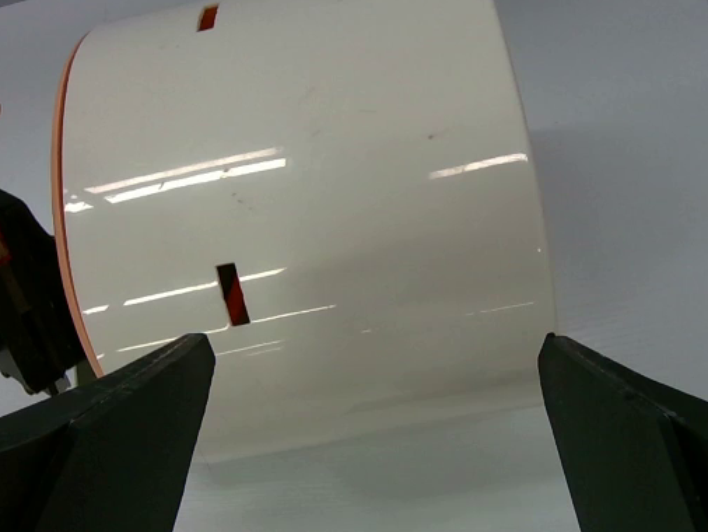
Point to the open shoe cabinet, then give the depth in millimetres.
This photo doesn't show any open shoe cabinet.

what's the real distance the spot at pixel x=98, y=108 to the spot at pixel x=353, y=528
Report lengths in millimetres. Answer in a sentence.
It's about 318mm.

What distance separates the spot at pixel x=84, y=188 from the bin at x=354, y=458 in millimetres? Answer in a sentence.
I can't tell, because I don't see any bin.

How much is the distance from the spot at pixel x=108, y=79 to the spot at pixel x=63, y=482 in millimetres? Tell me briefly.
168mm or so.

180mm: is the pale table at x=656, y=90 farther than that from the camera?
yes

